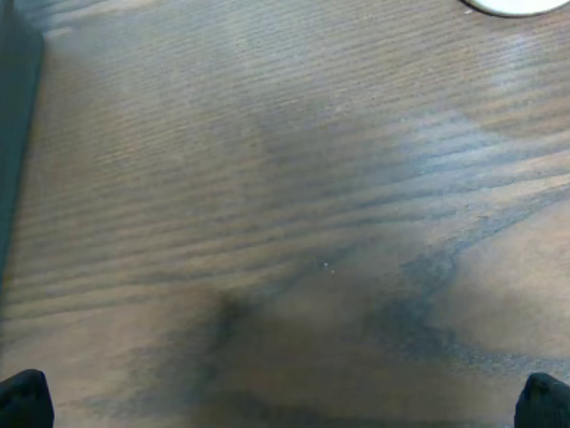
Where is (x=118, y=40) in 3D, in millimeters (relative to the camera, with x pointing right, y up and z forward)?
(-94, 98, 271)

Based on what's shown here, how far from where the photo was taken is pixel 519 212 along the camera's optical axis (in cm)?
18.5

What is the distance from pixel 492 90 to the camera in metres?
0.209

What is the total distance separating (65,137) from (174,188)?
2.93 inches

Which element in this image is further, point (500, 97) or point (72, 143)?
point (72, 143)

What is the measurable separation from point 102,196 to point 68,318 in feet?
0.194

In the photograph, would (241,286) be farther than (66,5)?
No

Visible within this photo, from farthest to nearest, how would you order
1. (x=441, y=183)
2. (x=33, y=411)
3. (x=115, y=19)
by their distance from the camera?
(x=115, y=19), (x=441, y=183), (x=33, y=411)

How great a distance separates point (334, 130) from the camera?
21.7 cm

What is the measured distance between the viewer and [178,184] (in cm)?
22.3

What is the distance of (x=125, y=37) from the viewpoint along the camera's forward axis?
0.271m

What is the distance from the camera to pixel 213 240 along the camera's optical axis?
0.682ft

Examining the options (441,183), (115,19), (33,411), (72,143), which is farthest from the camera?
(115,19)

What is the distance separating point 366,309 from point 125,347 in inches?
3.96

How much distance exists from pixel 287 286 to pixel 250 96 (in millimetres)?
98

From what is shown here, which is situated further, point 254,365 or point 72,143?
point 72,143

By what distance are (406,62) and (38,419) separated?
202 mm

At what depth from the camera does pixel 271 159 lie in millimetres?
218

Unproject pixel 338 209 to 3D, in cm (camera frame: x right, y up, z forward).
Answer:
(2.2, 0.2, 20.1)

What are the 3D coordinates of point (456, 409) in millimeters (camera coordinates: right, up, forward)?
(59, -67, 162)

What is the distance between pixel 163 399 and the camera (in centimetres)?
18.5

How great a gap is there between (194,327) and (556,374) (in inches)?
5.28

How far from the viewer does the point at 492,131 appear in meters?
0.201
